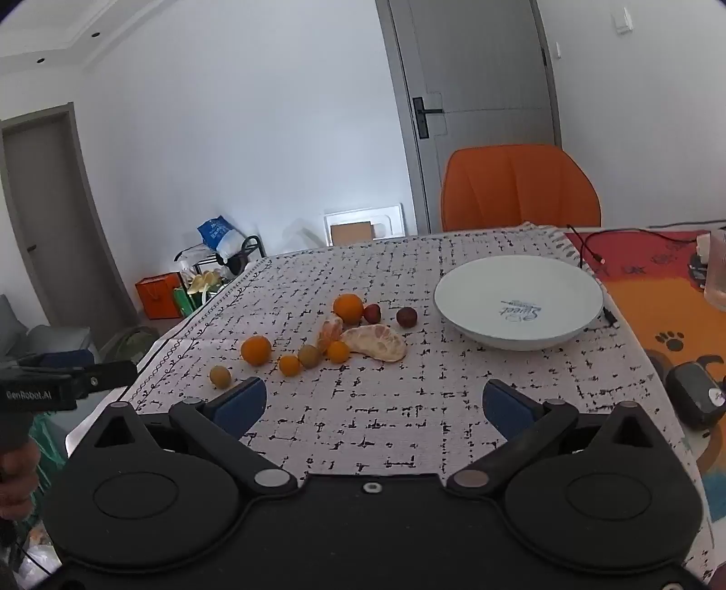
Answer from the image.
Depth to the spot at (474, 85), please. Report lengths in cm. About 148.6cm
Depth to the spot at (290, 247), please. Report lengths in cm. About 191.7cm
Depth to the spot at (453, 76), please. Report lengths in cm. About 148.2cm
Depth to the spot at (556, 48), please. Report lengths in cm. About 118.3cm
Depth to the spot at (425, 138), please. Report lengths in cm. About 167.9cm
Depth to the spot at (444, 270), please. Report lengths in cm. About 53.3cm
